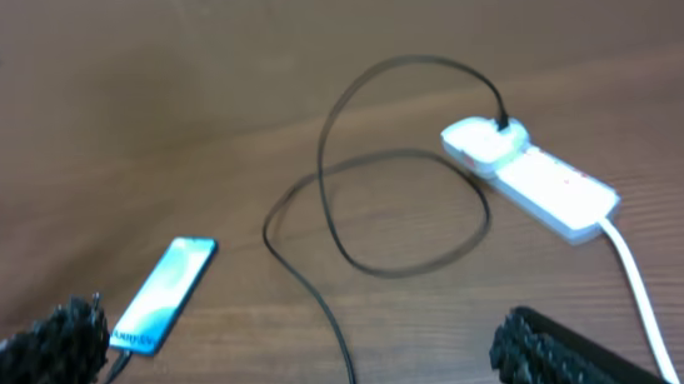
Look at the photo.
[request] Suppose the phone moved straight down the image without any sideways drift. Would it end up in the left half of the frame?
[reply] yes
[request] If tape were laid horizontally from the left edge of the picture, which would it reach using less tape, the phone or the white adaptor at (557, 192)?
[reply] the phone
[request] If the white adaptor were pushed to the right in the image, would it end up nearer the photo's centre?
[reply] no
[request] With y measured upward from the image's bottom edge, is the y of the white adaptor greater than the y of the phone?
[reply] yes
